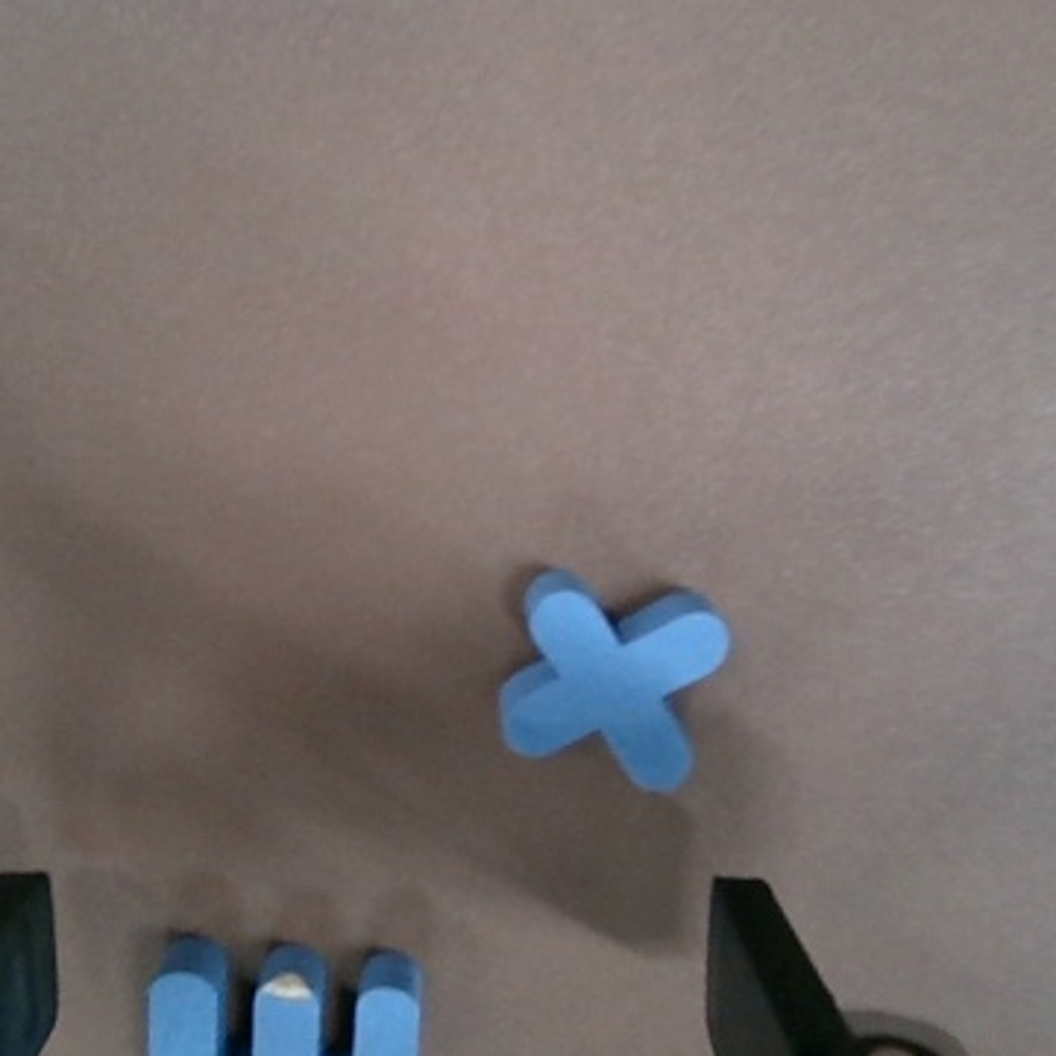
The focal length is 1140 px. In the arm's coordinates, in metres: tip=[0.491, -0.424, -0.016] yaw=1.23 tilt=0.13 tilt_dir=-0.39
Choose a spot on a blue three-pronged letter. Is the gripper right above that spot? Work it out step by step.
Blue three-pronged letter: pixel (286, 1034)
Going straight down, the gripper lands at: (380, 944)
Offset right in the image ≈ -0.011 m
Offset up in the image ≈ -0.004 m
Image right, in the arm's axes = (cos(yaw), sin(yaw)) = (cos(1.23), sin(1.23)) = (0.334, 0.942)
Image up, in the arm's axes = (-sin(yaw), cos(yaw)) = (-0.942, 0.334)
Move = offset right · image right + offset up · image up = -0.011 · (0.334, 0.942) + (-0.004) · (-0.942, 0.334) = (0.000, -0.012) m
New position = tip + move = (0.491, -0.424) + (0.000, -0.012) = (0.491, -0.436) m
Distance to move = √(0.000² + (-0.012)²) = 0.012 m
Lined up (within 0.02 m)? 0.012 < 0.02, so yes
